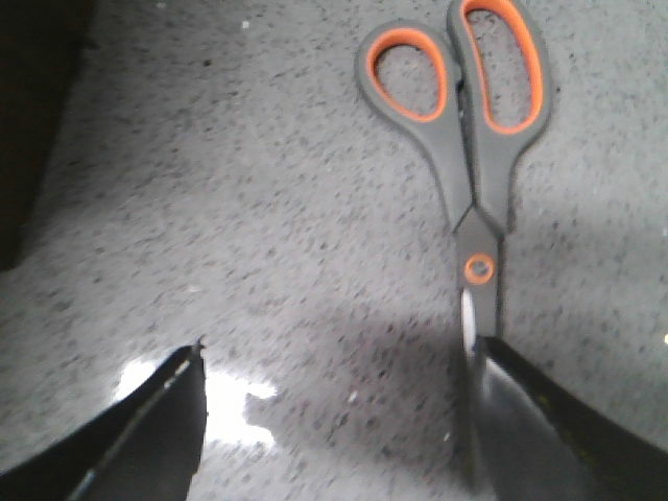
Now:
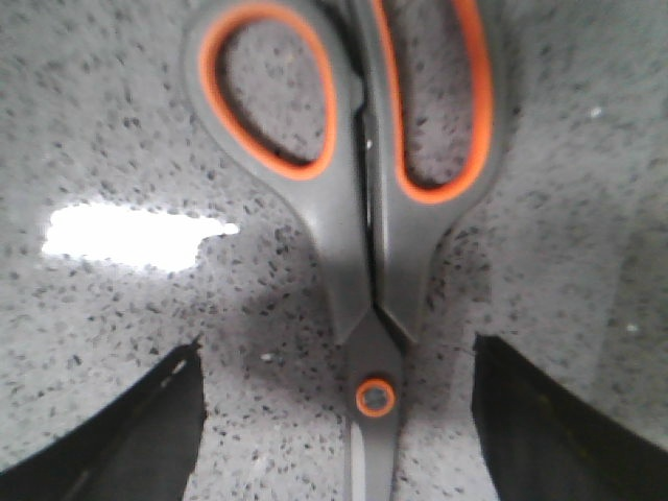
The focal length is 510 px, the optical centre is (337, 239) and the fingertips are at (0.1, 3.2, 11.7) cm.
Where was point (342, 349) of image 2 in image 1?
[454, 234]
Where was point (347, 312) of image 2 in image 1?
[455, 209]
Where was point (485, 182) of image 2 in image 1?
[543, 118]
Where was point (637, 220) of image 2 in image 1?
[653, 155]
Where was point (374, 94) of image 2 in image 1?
[467, 71]
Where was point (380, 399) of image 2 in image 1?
[483, 269]
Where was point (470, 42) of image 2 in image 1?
[523, 42]
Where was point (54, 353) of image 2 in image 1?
[259, 246]
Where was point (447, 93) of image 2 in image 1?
[512, 80]
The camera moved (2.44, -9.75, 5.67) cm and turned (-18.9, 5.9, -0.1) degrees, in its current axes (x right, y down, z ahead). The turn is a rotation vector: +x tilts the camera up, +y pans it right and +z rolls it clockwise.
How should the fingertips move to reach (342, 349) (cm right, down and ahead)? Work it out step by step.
In image 1: (454, 234)
Lens distortion: small
Without the rotation = (454, 234) rotated by (18.9, -5.9, 0.1) degrees = (405, 61)
Shift in y = 61 - 349 = -288 px
Pixels from centre = 61 - 239 = -178 px
Depth = (focal length * move down - pixels from centre * move ahead) / shift = (510 * (-9.75) - (-178) * 5.67) / (-288) = (-4972.5 - (-1009.26)) / (-288) = -3963.24 / (-288) = 13.8 cm
Right of the camera = (x - centre x) * depth / focal length = (342 - 337) * 13.8 / 510 = 0.1 cm
Down from the camera = (y - centre y) * depth / focal length = (349 - 239) * 13.8 / 510 = 3.0 cm
Offset = (right, down, depth) - fingertips = (0.1, 3.0, 13.8) - (0.1, 3.2, 11.7) = (0.0, -0.2, 2.1) cm
Is that point where the fingertips would close? no
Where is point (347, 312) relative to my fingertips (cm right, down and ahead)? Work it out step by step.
In image 1: (455, 209)
Lens distortion: small
Without the rotation = (455, 209) rotated by (18.9, -5.9, 0.1) degrees = (407, 33)
Shift in y = 33 - 312 = -279 px
Pixels from centre = 33 - 239 = -206 px
Depth = (focal length * move down - pixels from centre * move ahead) / shift = (510 * (-9.75) - (-206) * 5.67) / (-279) = (-4972.5 - (-1168.02)) / (-279) = -3804.48 / (-279) = 13.6 cm
Right of the camera = (x - centre x) * depth / focal length = (347 - 337) * 13.6 / 510 = 0.3 cm
Down from the camera = (y - centre y) * depth / focal length = (312 - 239) * 13.6 / 510 = 1.9 cm
Offset = (right, down, depth) - fingertips = (0.3, 1.9, 13.6) - (0.1, 3.2, 11.7) = (0.2, -1.3, 1.9) cm
Is that point where the fingertips would close? no
